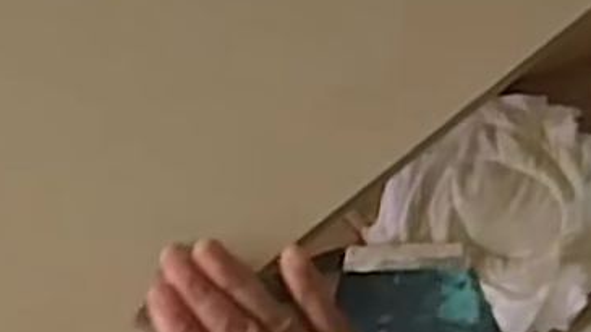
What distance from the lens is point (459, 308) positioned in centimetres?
76.2

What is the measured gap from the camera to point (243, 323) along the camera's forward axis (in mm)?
537

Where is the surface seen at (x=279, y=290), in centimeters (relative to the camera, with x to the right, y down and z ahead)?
(-0.8, 6.1, 55.0)

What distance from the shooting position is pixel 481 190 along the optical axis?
79.6 cm

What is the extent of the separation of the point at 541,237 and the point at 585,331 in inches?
2.72

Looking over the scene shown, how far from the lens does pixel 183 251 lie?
543 millimetres

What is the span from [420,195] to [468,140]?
0.183ft

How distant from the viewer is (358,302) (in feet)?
2.52

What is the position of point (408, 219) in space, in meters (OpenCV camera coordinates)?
(0.080, 0.038, 0.792)

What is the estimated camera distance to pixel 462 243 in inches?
30.65

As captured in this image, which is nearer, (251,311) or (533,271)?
(251,311)

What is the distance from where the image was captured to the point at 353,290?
76.8 cm

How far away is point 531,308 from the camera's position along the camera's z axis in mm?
752

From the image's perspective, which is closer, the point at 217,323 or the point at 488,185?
the point at 217,323

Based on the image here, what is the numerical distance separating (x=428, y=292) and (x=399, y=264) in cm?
2.7

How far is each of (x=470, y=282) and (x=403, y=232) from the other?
2.28 inches

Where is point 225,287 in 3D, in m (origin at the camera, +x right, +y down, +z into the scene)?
(-0.033, 0.058, 0.541)

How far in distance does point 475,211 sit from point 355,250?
0.09 metres

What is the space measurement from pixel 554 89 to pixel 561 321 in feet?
0.56

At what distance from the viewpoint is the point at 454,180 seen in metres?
0.80

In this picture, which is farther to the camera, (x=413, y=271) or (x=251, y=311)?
(x=413, y=271)
